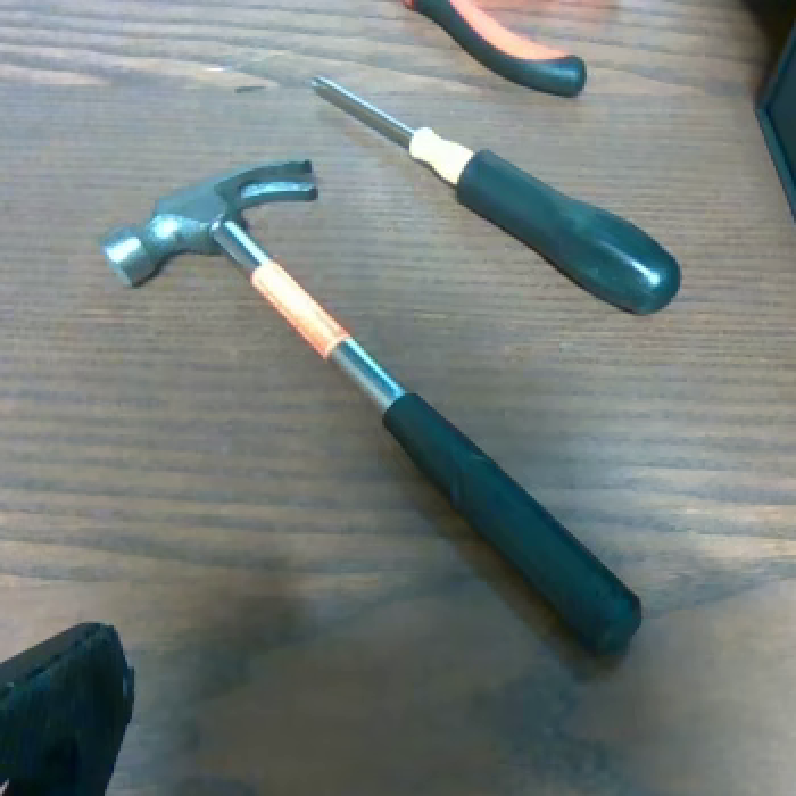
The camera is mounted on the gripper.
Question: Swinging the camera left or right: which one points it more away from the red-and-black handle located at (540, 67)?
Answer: left

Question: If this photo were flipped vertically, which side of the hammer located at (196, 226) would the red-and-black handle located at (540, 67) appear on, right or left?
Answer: right

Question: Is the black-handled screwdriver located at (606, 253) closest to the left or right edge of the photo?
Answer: right

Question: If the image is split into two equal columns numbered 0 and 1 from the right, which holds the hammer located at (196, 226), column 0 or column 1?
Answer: column 1

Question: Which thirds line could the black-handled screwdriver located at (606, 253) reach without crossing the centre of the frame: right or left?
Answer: right

